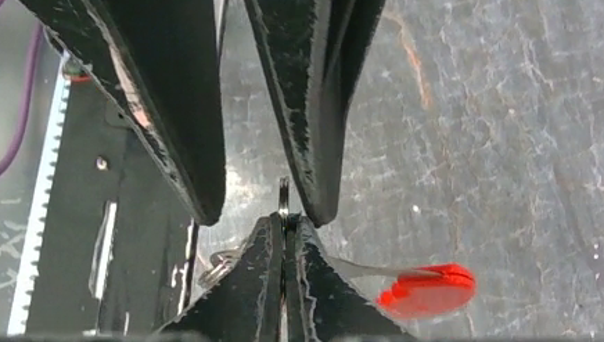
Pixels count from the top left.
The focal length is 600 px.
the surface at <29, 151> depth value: 465 millimetres.
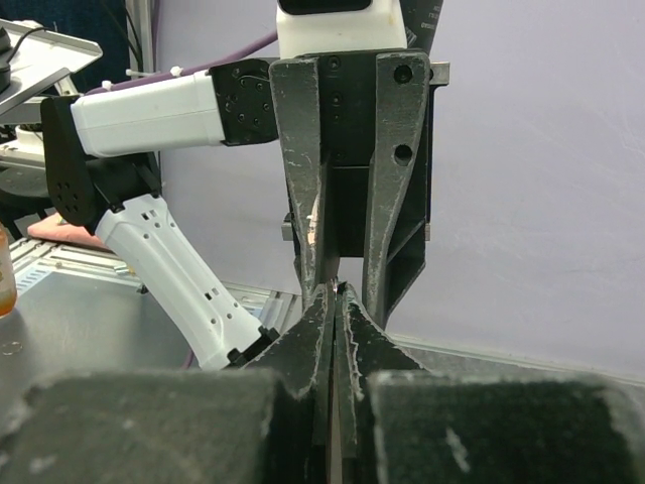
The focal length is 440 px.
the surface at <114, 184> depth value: 432 millimetres.
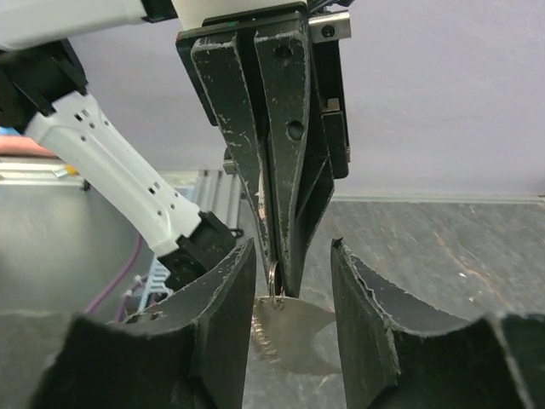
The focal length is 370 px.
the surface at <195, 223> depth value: 451 millimetres.
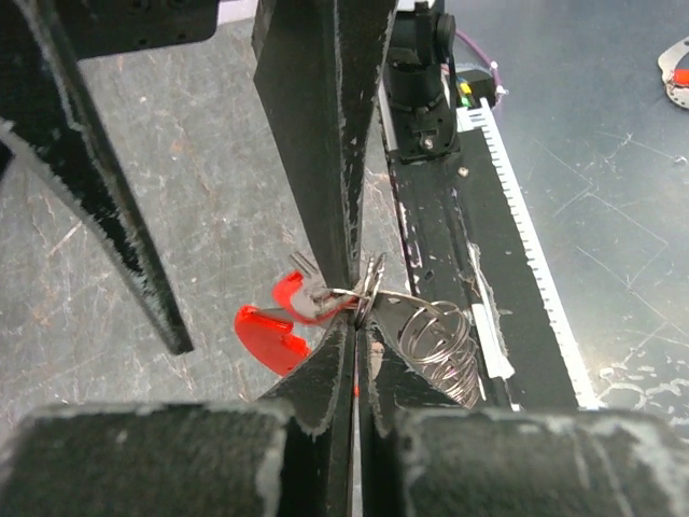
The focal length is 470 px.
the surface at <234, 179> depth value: 566 millimetres.
